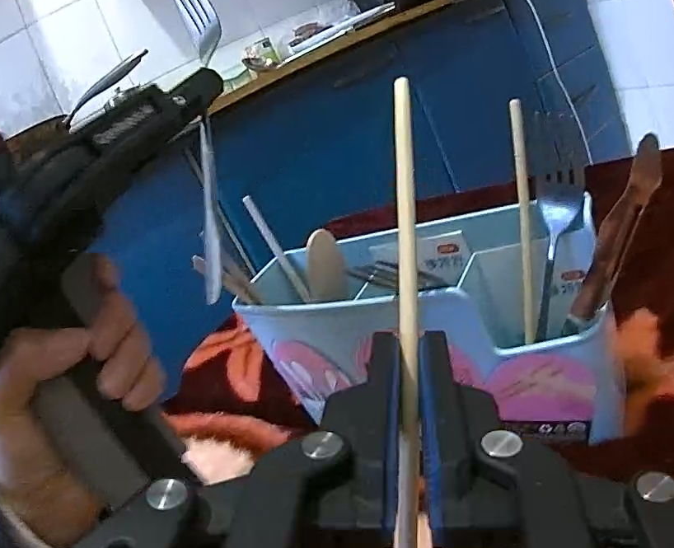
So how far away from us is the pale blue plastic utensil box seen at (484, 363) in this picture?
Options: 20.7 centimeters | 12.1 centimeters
20.7 centimeters
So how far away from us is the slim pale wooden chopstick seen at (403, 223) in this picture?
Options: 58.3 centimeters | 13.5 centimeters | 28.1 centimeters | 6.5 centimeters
13.5 centimeters
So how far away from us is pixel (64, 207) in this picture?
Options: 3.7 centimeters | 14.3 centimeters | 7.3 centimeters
14.3 centimeters
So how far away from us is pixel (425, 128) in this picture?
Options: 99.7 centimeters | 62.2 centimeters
99.7 centimeters
